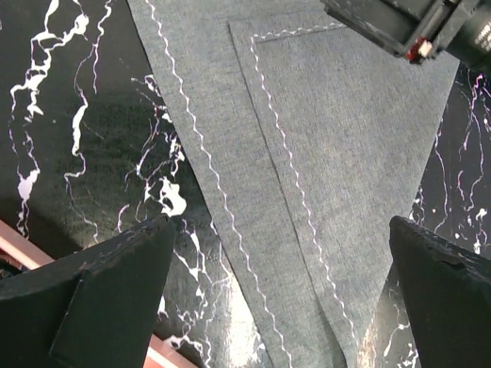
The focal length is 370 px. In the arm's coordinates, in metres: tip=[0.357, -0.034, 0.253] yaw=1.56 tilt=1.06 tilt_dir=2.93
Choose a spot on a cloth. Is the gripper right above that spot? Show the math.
Cloth: pixel (307, 127)
Where the gripper would land: (205, 228)
Error right in the picture ≈ 0.111 m
Error up in the picture ≈ 0.117 m
Picture right, in the arm's axes = (cos(yaw), sin(yaw)) = (cos(1.56), sin(1.56)) = (0.011, 1.000)
Picture up, in the arm's axes = (-sin(yaw), cos(yaw)) = (-1.000, 0.011)
Move = error right × picture right + error up × picture up = 0.111 × (0.011, 1.000) + 0.117 × (-1.000, 0.011) = (-0.116, 0.112) m
Target = tip + move = (0.357, -0.034) + (-0.116, 0.112) = (0.241, 0.078) m
Length of the move = √((-0.116)² + 0.112²) = 0.161 m
Lined up (within 0.02 m)? 0.161 ≥ 0.02, so no
